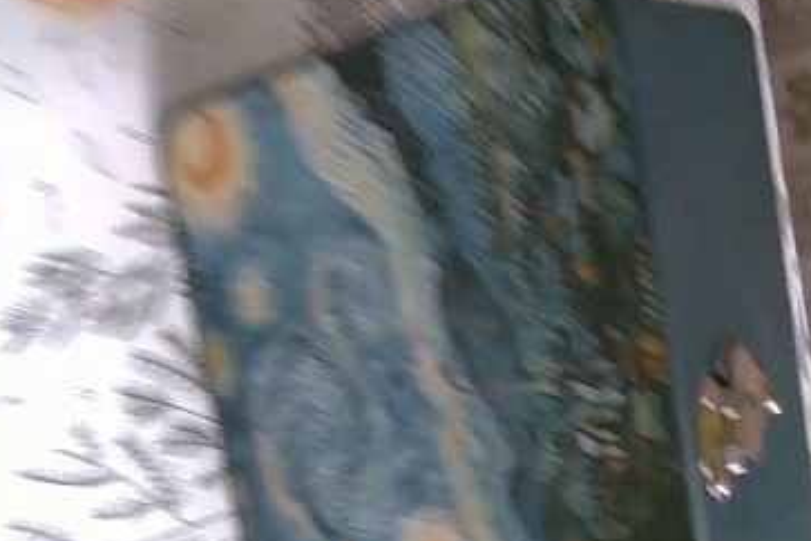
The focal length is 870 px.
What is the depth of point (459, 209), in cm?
16.8
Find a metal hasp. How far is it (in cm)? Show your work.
Pixel: (736, 396)
Opposite edges: (739, 343), (739, 479)
Size in pixels = 479 - 343 = 136 px
True size ≈ 2.6 cm
Depth = focal length × true size / size in pixels = 870 × 2.6 / 136 = 16.6 cm
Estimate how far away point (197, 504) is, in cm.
23.3
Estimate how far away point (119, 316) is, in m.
0.219
